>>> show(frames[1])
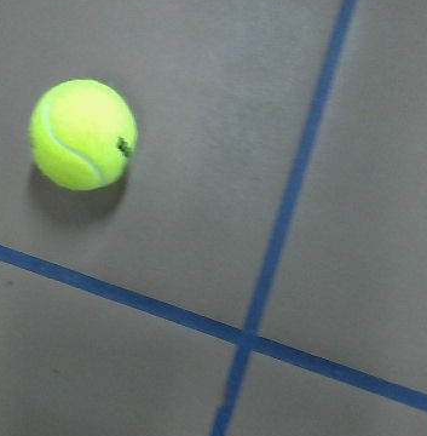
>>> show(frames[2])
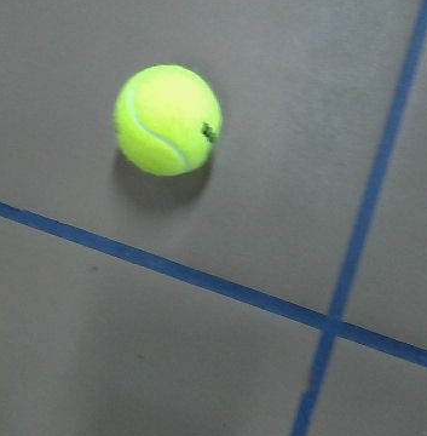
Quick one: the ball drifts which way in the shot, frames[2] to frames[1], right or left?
left

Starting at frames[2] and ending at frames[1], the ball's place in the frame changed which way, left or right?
left

